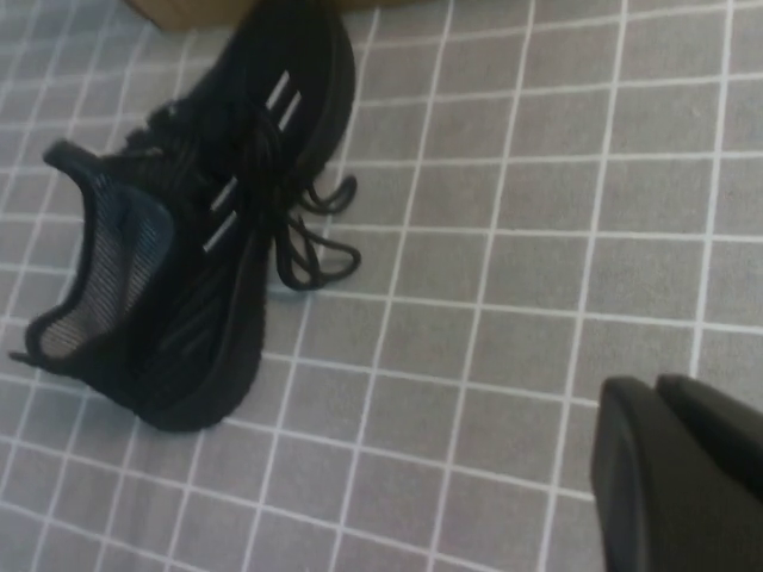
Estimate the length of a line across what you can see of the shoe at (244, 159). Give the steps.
Real size ~ 24.4 cm
Opposite edges: (59, 373), (349, 39)
Apparent size = sqrt((349 - 59)**2 + (373 - 39)**2) = 442 px
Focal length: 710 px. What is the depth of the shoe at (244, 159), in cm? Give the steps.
Distance from the camera = focal length * real size / apparent size = 710 * 24.4 / 442 = 39.2 cm
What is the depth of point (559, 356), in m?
0.323
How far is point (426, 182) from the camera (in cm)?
38.3
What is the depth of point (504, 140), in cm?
37.0
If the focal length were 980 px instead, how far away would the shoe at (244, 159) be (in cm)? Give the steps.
Distance from the camera = focal length * real size / apparent size = 980 * 24.4 / 442 = 54.1 cm
